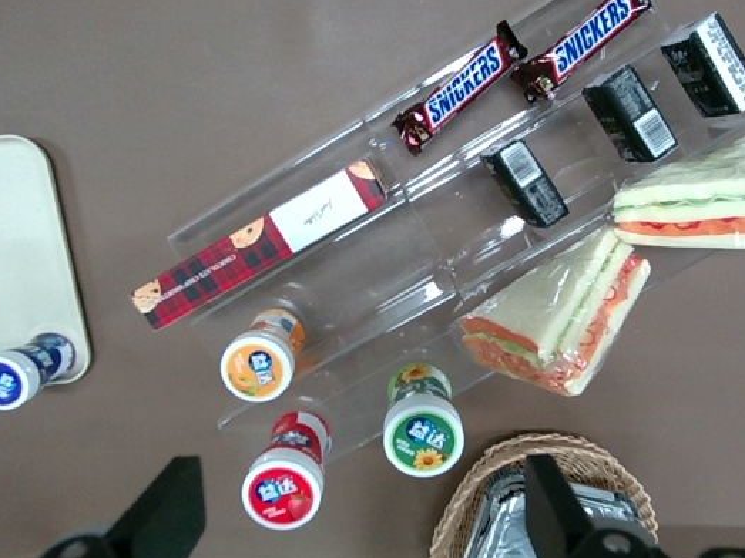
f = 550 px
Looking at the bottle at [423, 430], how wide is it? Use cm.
5.0 cm
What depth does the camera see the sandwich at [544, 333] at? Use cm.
33.8 cm
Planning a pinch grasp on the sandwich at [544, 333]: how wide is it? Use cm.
8.1 cm
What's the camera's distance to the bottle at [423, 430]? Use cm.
36.7 cm
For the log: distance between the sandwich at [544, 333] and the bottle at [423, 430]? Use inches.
4.1 in
